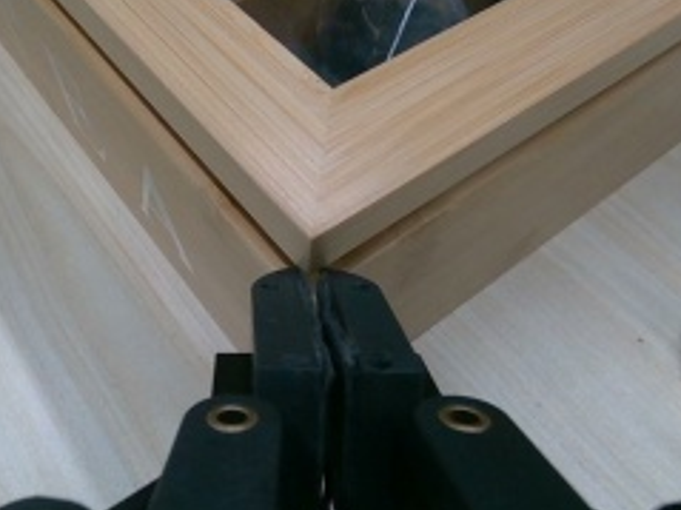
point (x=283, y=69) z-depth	10.4 cm
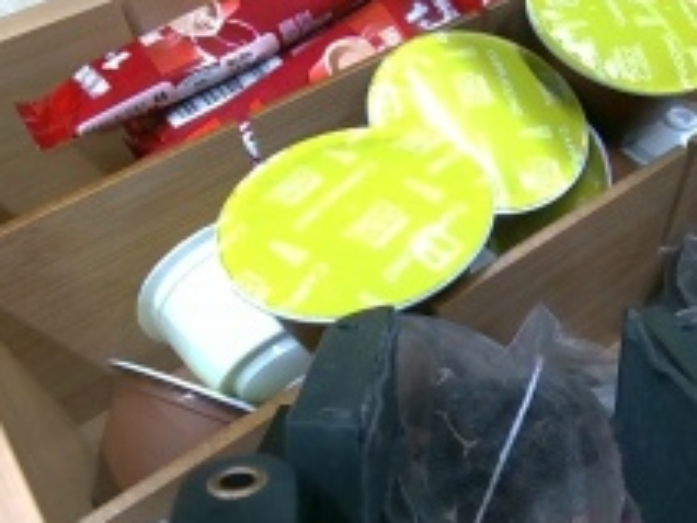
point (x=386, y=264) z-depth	12.4 cm
